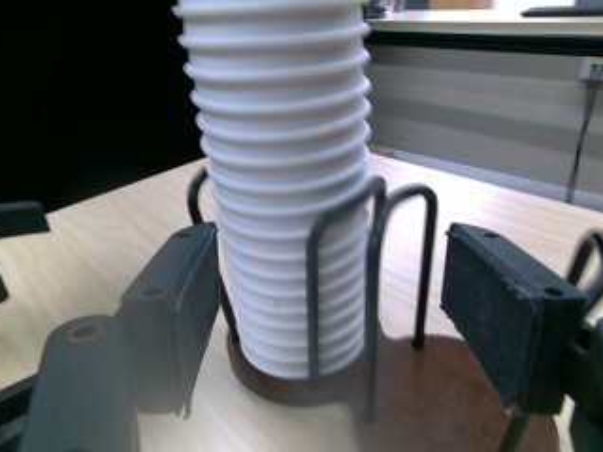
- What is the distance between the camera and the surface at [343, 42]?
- 16.6cm
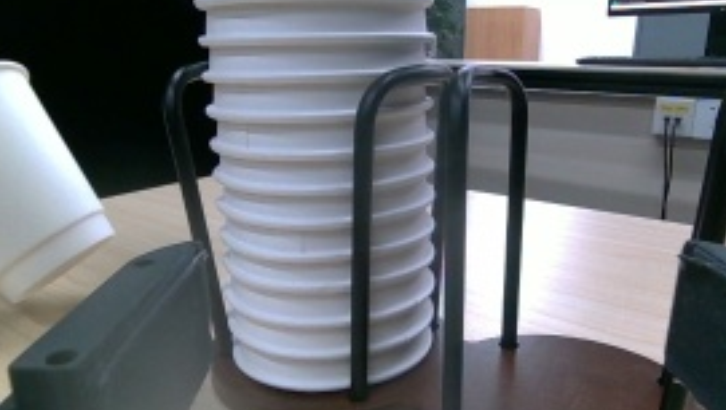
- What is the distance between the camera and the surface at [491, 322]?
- 29.6cm
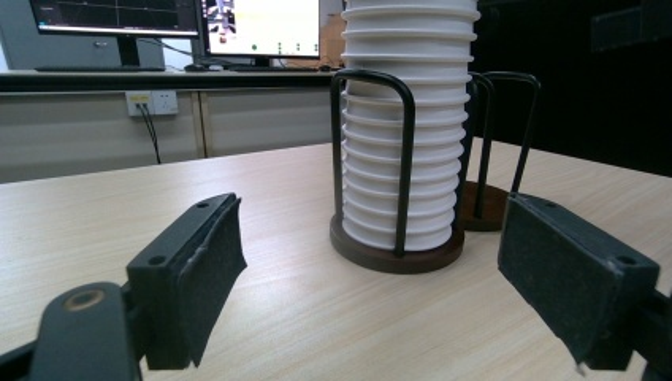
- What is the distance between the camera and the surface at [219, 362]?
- 16.7cm
